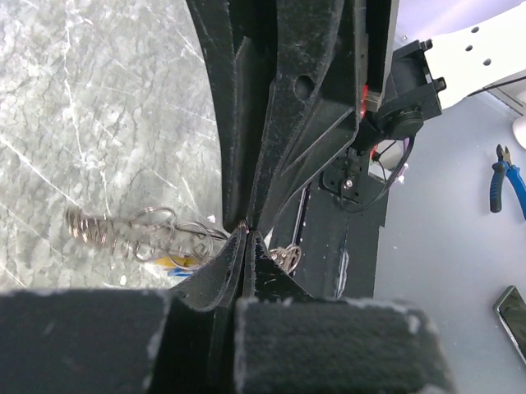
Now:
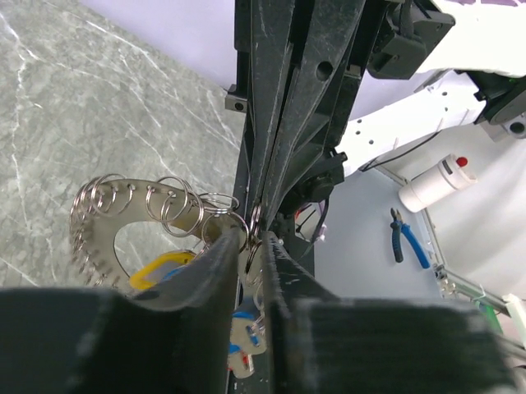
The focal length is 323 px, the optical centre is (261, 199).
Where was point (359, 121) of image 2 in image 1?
[475, 29]
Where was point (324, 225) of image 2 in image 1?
[406, 164]
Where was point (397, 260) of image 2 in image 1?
[492, 209]
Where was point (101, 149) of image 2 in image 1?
[154, 72]
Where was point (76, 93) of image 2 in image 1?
[128, 3]
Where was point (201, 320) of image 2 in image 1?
on the gripper
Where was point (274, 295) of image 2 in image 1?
on the gripper
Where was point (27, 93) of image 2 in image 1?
[77, 6]
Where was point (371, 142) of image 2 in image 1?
[486, 62]
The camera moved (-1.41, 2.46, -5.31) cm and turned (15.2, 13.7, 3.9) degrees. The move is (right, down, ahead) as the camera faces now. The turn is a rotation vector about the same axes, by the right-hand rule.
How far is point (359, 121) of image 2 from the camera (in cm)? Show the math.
In image 1: (475, 29)
Lens distortion: small
With the camera's turn undone = (475, 29) rotated by (-15.2, -13.7, -3.9) degrees = (357, 130)
Shift in y = 130 - 121 = 9 px, too small to triangulate
Depth by eye ≈ 44.1 cm
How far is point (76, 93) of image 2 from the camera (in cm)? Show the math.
In image 1: (128, 3)
Lens distortion: small
With the camera's turn undone = (128, 3) rotated by (-15.2, -13.7, -3.9) degrees = (38, 100)
Shift in x = 38 - 76 = -38 px
Pixels from centre = 38 - 261 = -223 px
Depth = (focal length * move right - pixels from centre * move ahead) / shift = (323 * (-1.41) - (-223) * (-5.31)) / (-38) = (-455.43 - 1184.13) / (-38) = -1639.56 / (-38) = 43.1 cm
